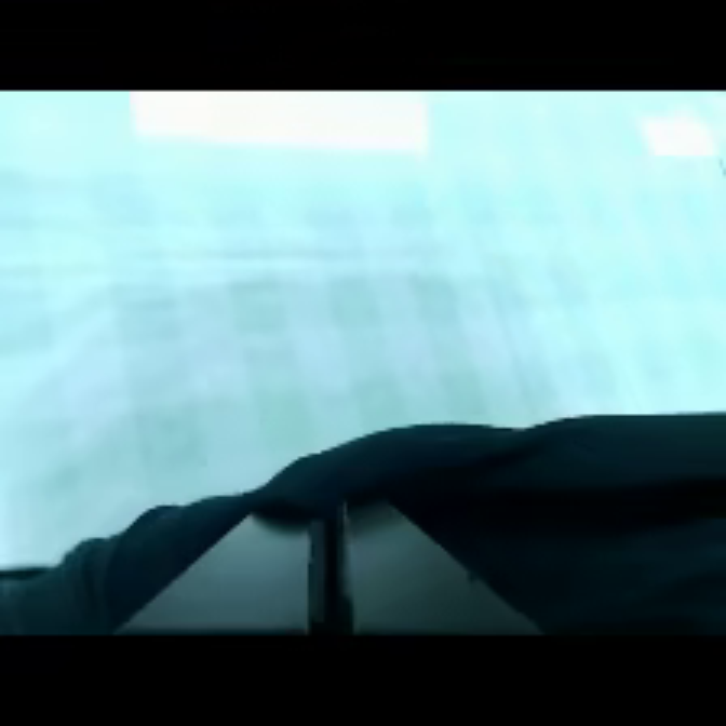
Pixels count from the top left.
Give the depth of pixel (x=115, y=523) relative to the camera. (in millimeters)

About 430 mm.

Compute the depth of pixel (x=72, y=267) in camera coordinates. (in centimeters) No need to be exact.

About 47 cm from the camera.

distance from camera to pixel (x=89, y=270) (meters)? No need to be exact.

It's about 0.47 m away.

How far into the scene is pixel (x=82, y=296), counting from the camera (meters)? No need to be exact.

About 0.46 m from the camera.

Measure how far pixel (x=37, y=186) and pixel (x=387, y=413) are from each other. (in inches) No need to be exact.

It comes to 11 in.

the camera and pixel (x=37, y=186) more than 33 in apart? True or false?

false

